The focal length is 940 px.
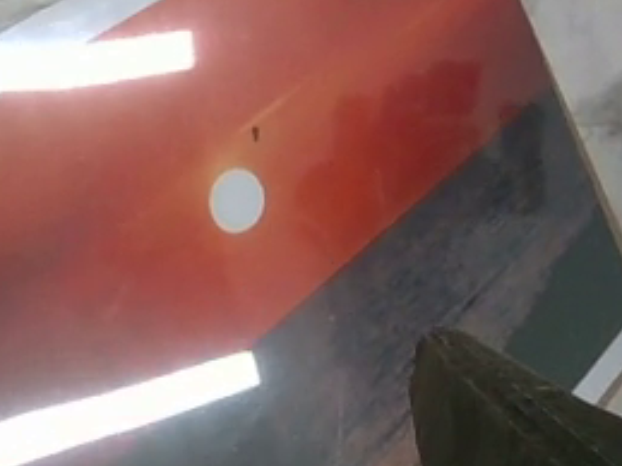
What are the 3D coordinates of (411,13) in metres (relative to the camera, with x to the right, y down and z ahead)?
(0.044, -0.098, 0.430)

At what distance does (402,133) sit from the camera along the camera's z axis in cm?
42.3

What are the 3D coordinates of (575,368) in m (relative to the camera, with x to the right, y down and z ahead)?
(0.131, 0.068, 0.495)

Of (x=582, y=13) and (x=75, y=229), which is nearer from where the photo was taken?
(x=75, y=229)

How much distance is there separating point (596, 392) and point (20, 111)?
0.337 metres

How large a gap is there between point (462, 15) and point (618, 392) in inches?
8.64

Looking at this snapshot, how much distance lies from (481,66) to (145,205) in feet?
0.646

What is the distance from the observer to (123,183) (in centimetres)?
33.2

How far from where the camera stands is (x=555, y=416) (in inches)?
4.21

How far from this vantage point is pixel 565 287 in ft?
1.616

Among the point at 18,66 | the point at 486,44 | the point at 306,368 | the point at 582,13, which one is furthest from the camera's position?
the point at 582,13

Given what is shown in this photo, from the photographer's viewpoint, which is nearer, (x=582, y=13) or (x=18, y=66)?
(x=18, y=66)

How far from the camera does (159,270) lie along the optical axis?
34.1 cm

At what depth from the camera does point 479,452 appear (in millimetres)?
120

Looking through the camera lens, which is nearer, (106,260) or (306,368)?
(106,260)

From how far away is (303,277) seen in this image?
384 millimetres

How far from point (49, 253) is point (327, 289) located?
4.94 inches

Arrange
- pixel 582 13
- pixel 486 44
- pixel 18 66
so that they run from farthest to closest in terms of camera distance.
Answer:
pixel 582 13
pixel 486 44
pixel 18 66

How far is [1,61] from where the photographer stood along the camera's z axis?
307 mm

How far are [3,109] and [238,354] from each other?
129 millimetres

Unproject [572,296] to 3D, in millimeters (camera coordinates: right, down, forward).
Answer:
(130, 32, 496)

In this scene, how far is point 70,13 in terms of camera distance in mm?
322

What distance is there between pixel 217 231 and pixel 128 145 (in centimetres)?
4.9
